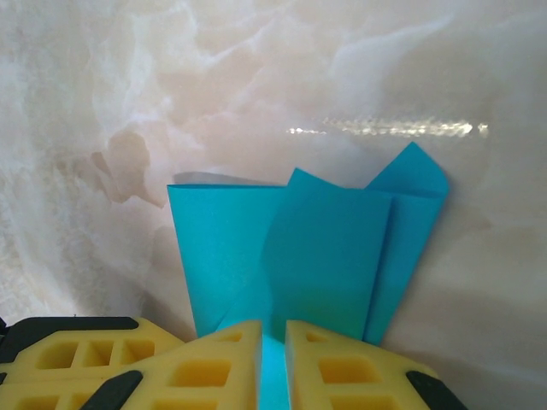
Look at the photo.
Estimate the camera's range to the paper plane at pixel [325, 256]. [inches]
3.1 inches
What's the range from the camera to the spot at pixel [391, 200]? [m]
0.065 meters
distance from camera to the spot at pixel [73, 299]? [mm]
187 millimeters
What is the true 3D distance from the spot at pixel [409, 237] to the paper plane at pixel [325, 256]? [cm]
2.0 centimeters
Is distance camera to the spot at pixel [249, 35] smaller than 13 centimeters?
yes
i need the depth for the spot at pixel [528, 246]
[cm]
5.6 centimeters
